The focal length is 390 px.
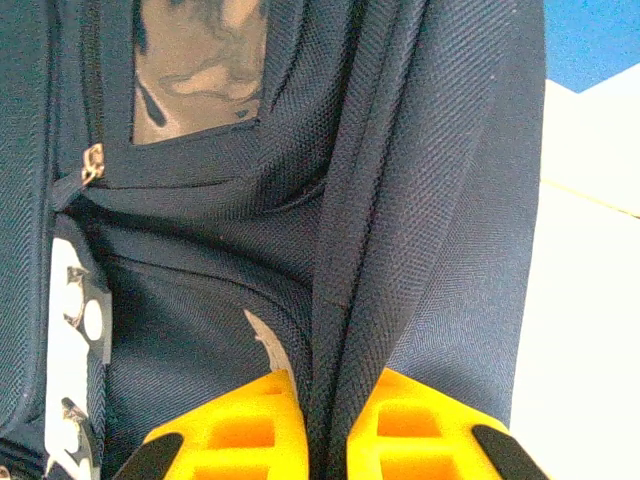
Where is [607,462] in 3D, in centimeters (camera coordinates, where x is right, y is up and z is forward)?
(40.8, -31.8, 55.5)

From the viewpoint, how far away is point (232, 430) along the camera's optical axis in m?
0.066

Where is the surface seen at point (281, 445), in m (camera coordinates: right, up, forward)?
(-0.006, -0.031, 0.059)

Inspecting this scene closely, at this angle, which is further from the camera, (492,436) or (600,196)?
(600,196)

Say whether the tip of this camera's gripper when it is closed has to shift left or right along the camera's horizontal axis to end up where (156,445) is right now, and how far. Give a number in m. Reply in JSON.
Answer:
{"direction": "left", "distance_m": 0.026}

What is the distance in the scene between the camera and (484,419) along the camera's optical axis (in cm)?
6.6

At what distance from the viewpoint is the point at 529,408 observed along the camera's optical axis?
517 mm

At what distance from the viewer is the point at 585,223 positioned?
24.62 inches

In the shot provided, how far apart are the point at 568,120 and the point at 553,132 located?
3.0cm

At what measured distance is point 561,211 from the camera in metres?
0.608

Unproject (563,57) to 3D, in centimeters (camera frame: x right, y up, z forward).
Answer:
(25.7, 19.3, 41.2)

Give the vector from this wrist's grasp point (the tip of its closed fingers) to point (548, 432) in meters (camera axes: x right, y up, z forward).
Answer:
(0.305, -0.225, 0.429)

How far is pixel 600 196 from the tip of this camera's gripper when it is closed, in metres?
0.760

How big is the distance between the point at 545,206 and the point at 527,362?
23.6cm

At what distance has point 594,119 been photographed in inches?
19.79

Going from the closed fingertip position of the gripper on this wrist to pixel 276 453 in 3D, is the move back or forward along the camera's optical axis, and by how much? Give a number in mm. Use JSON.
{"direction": "back", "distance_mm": 35}

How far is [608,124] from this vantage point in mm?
508

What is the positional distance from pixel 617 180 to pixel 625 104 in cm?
22.1

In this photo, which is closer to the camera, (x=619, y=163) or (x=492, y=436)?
(x=492, y=436)

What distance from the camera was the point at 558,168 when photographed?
632 mm

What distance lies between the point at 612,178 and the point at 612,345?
0.876 ft

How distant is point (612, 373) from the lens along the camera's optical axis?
591 millimetres

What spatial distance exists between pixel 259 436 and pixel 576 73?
516 millimetres

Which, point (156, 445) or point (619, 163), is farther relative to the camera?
point (619, 163)

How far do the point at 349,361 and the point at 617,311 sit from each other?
2.389ft
